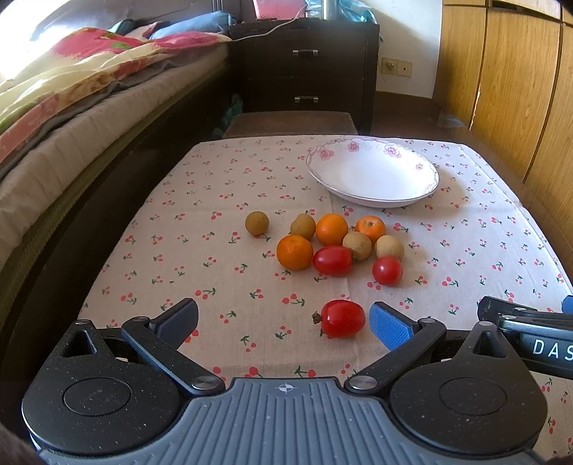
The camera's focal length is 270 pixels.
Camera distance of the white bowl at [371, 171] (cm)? 38.0 cm from the camera.
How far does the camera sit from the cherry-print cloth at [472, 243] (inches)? It's 10.7 in away.
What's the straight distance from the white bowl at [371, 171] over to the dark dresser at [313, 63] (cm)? Somewhere around 74.4 cm.
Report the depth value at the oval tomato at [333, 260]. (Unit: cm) Maybe 24.3 cm.
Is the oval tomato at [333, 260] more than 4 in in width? no
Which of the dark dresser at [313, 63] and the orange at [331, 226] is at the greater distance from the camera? Looks like the dark dresser.
